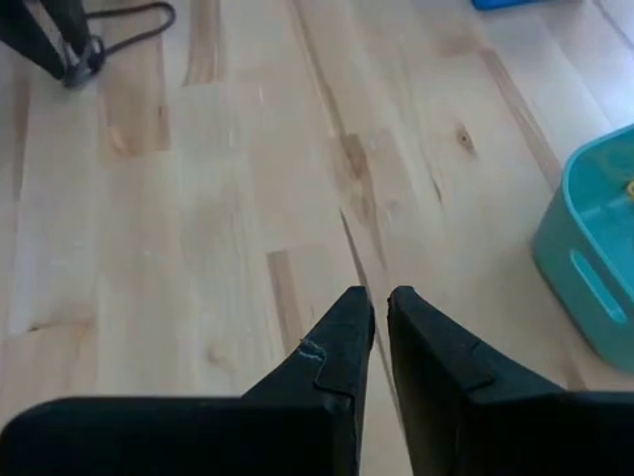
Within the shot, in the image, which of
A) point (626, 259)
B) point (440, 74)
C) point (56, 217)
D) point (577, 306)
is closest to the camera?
point (577, 306)

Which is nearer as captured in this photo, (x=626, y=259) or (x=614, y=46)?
(x=626, y=259)

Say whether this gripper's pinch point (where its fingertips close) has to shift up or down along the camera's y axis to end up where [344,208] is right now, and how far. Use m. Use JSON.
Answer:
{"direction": "up", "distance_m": 0.034}

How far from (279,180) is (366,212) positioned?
0.053m

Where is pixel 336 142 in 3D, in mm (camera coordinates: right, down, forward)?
(12, -57, 256)

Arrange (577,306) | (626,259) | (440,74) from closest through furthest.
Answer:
(577,306) → (626,259) → (440,74)

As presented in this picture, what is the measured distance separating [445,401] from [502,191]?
0.642ft

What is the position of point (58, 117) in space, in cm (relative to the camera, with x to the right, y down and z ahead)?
(-16.2, -7.6, 27.8)

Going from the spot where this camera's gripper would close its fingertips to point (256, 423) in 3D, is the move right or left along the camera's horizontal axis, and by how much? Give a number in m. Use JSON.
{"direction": "left", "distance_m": 0.022}

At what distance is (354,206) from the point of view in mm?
237

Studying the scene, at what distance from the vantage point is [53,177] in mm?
258

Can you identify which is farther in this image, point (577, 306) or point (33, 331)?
point (33, 331)

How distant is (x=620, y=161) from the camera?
0.198 metres

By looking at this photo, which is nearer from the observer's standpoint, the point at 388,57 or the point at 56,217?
the point at 56,217

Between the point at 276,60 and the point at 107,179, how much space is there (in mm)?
131

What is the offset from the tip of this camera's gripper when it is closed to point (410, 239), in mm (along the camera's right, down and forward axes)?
(32, -17, 118)

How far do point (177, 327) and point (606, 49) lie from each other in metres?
0.320

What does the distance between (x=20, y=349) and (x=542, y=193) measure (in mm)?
281

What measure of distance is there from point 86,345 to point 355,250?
140 millimetres

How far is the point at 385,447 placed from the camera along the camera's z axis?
185mm

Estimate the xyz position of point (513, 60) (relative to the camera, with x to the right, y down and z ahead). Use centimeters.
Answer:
(13.1, -11.9, 27.6)

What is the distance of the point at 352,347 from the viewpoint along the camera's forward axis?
0.073 meters

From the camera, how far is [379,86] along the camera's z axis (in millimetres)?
273

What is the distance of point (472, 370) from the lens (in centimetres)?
6.4

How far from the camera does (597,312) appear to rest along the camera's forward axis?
17.3cm

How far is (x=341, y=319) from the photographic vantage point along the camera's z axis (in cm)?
8.5

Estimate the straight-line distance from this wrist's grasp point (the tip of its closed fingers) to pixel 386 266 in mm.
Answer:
114
